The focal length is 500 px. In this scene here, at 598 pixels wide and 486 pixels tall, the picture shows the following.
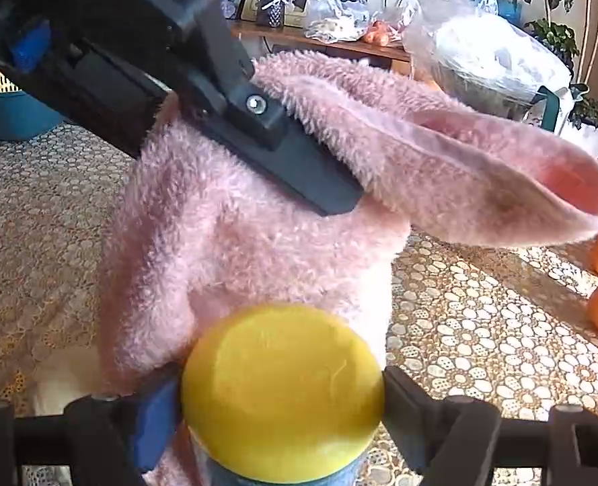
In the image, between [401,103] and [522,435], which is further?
[401,103]

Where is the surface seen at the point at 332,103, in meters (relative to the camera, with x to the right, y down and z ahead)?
(0.009, -0.037, 0.129)

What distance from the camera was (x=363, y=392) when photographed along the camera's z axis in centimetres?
11.2

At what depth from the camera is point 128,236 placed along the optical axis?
0.132 m

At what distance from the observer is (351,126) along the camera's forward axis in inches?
5.03

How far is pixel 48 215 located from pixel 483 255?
0.408 meters

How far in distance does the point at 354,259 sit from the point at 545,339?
0.907 feet

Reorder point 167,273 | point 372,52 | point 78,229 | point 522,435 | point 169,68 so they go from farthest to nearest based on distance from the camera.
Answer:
point 372,52 > point 78,229 > point 167,273 > point 169,68 > point 522,435

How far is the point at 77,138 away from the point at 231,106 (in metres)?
0.558

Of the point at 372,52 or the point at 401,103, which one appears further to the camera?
the point at 372,52

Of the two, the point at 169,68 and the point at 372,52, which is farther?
the point at 372,52

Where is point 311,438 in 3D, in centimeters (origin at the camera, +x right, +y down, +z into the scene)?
(0.3, 4.4, 10.6)

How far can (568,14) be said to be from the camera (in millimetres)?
1509

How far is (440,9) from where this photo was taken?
0.493 m

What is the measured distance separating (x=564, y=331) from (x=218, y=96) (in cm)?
35.3

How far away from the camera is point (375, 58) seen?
170.0 cm

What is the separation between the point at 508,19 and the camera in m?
1.667

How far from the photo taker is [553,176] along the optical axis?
0.124 m

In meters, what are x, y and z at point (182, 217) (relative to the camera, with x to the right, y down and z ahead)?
(-0.030, -0.007, 0.127)

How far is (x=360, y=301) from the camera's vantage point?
0.150 metres

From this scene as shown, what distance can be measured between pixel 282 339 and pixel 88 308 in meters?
0.246

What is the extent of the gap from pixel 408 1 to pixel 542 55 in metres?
1.530

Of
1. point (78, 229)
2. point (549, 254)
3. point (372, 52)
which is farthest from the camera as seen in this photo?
point (372, 52)
